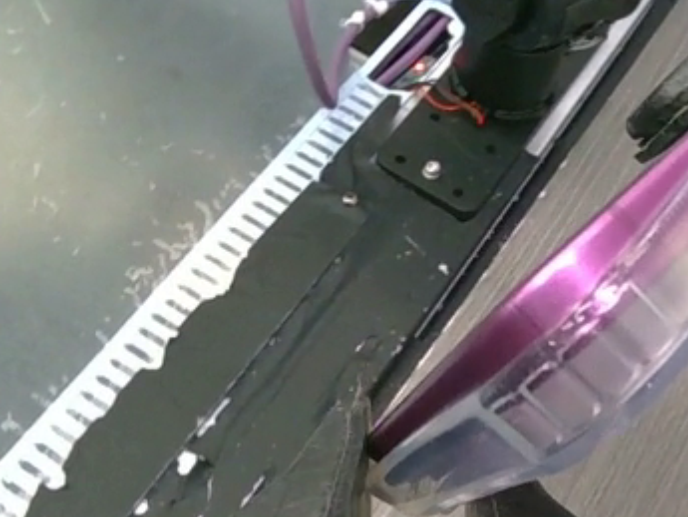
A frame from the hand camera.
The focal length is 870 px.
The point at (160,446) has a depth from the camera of 43.1 centimetres.
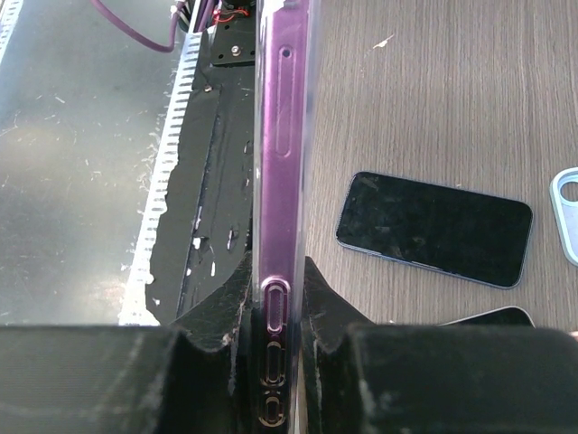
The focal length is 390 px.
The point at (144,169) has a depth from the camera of 44.0 centimetres.
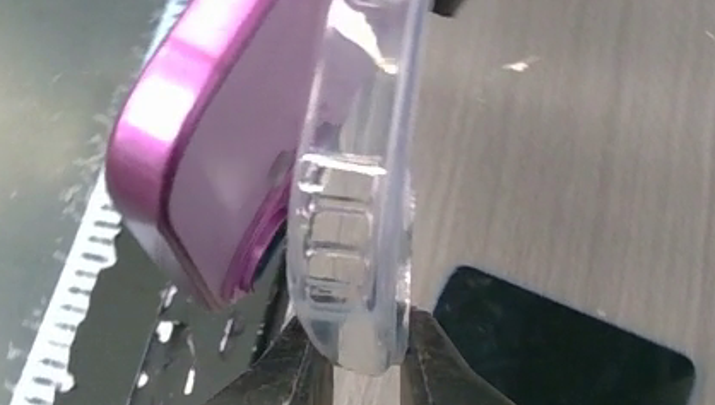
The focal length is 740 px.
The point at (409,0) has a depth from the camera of 8.2 centimetres.
